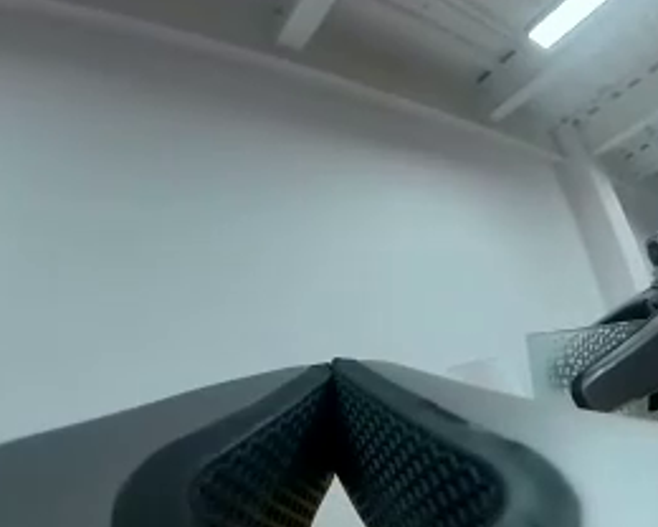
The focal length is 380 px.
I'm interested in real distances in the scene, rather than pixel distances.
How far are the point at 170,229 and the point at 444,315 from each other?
1.216 m

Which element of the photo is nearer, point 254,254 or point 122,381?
point 122,381

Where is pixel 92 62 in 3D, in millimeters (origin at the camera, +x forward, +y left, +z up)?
(1197, 941, 733)

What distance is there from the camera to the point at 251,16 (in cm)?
151.7

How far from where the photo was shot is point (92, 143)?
1.159 metres

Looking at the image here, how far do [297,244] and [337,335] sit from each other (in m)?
0.376

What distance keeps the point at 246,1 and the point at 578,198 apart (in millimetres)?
2783

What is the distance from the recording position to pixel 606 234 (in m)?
2.522

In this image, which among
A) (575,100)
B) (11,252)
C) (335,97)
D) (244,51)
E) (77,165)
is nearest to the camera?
(11,252)

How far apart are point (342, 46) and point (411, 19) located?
0.411 m

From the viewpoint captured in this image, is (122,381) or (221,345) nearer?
(122,381)

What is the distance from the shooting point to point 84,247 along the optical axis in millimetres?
1093

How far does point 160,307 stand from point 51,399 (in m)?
0.415

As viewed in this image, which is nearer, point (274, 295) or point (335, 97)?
point (274, 295)

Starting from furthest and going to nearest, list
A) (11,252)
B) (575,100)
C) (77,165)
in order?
(575,100) > (77,165) > (11,252)

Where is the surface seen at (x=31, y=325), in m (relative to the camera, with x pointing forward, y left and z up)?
(0.963, 0.841, -0.220)

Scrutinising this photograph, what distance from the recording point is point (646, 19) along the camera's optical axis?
5.542ft

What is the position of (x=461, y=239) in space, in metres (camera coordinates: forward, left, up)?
(1.929, -0.690, 0.108)

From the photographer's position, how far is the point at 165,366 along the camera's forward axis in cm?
114.2

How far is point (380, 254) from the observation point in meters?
1.650

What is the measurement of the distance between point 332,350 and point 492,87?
1.942 metres

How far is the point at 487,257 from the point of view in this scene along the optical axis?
1.991 metres

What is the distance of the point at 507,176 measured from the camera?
2.323m
